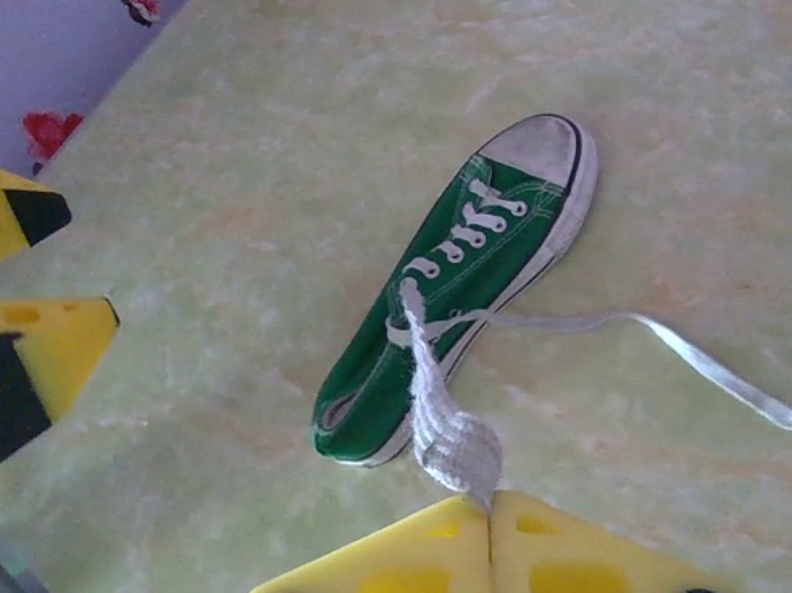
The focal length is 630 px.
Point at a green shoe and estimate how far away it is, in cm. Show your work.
Pixel: (507, 218)
Opposite edges: (319, 452), (579, 127)
Apparent span = √((579 - 319)² + (452 - 127)²) = 416 px
Physical span ≈ 25.3 cm
Distance from the camera = focal length · physical span / apparent span = 630 · 25.3 / 416 = 38.3 cm
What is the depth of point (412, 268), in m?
0.37
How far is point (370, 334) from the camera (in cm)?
38.9
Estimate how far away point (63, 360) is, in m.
0.20
